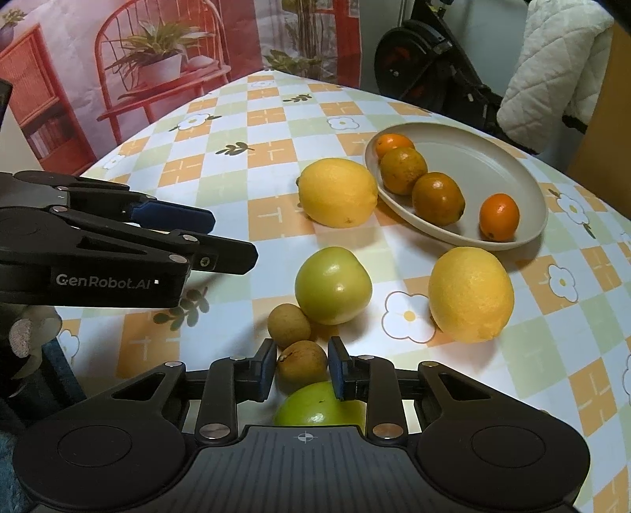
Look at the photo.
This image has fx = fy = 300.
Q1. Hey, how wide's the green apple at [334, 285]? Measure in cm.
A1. About 4.4 cm, judging by the image.

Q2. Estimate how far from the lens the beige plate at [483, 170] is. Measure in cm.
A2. Close to 27.1 cm.

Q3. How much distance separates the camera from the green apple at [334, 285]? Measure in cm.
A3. 16.5 cm or so.

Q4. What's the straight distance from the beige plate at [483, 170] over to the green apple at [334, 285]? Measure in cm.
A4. They're about 24.7 cm apart.

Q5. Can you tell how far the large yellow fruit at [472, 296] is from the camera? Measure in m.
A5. 0.142 m or so.

